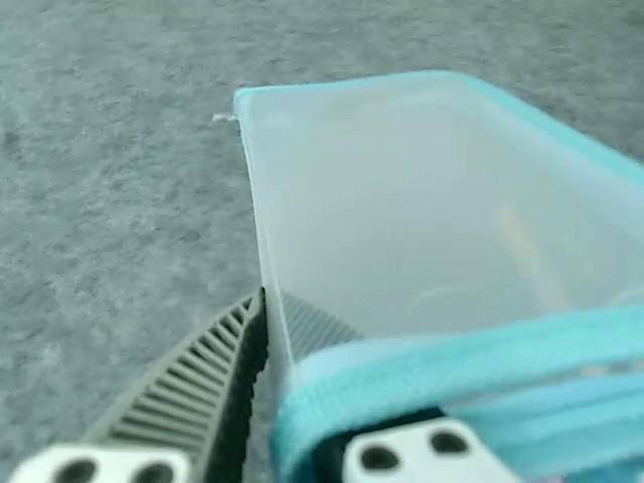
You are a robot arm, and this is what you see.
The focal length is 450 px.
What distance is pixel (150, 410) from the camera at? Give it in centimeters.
The depth is 8.4 centimeters.

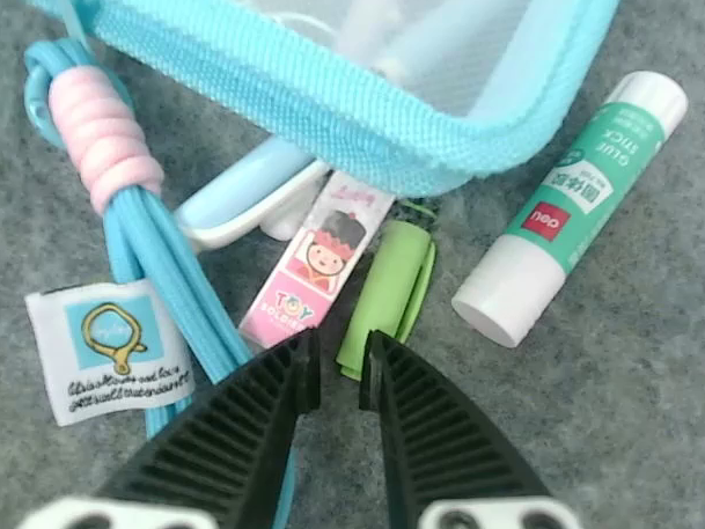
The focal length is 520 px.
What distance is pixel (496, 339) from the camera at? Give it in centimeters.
The depth is 13.3 centimeters.

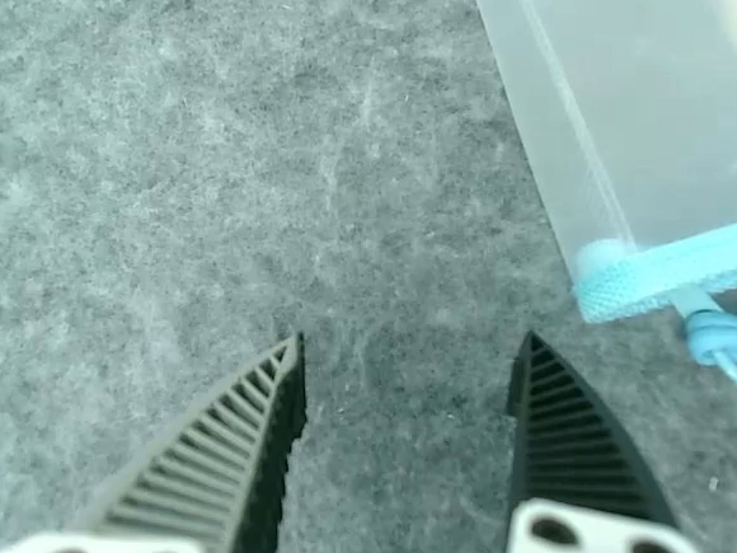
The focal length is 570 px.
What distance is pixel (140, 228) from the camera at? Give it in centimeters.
The depth is 18.2 centimeters.

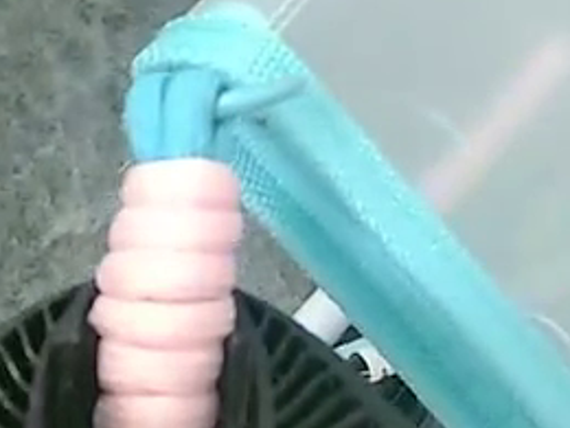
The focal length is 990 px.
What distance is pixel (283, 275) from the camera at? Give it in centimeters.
The depth is 25.3 centimeters.

